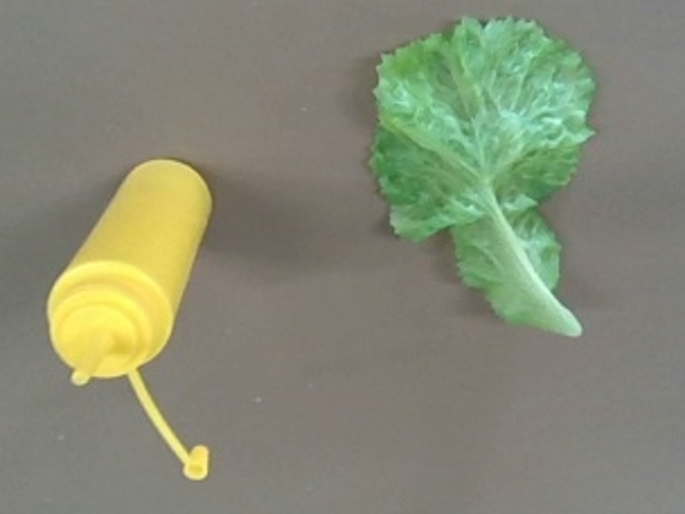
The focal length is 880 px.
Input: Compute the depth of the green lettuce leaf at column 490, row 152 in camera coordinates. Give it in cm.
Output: 43.2cm
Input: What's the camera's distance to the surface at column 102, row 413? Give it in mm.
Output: 520mm
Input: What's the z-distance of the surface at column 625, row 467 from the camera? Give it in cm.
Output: 54.4cm
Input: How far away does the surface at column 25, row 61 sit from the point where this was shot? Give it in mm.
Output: 432mm
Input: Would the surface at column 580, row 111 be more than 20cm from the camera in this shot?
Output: Yes
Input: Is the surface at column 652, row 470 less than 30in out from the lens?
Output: Yes
